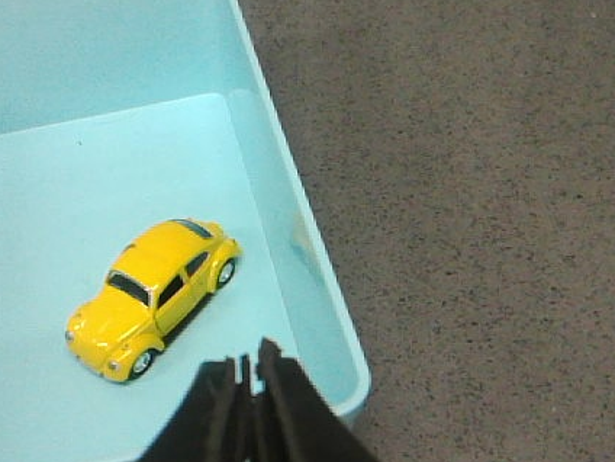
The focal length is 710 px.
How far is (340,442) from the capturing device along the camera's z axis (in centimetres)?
9.0

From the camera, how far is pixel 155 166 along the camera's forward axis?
463 mm

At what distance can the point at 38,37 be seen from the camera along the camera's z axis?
0.44 meters

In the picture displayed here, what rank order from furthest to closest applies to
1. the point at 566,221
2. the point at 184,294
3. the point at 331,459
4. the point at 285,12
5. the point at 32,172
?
the point at 285,12
the point at 32,172
the point at 566,221
the point at 184,294
the point at 331,459

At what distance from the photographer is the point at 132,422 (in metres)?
0.34

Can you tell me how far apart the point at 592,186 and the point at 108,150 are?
306mm

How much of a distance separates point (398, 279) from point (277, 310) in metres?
0.07

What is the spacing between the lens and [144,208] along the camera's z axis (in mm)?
439

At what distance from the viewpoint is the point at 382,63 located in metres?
0.53

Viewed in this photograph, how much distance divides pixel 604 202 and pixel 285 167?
0.21m

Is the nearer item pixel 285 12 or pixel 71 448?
pixel 71 448

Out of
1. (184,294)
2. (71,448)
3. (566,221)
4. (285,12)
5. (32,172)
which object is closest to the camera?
(71,448)

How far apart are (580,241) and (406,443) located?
160 millimetres

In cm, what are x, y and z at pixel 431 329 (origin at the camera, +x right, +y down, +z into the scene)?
(6.4, 5.1, 37.8)

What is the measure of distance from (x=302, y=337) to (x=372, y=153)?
0.544 feet

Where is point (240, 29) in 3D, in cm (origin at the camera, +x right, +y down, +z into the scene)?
(-3.6, -10.8, 38.3)

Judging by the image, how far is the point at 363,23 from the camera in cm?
56.6

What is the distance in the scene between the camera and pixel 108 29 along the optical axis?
0.45 metres

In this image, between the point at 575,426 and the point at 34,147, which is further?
the point at 34,147

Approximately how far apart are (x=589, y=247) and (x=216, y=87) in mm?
264

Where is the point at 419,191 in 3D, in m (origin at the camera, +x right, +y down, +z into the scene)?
(0.069, -0.024, 0.445)

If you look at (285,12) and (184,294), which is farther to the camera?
(285,12)

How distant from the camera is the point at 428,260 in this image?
16.06 inches
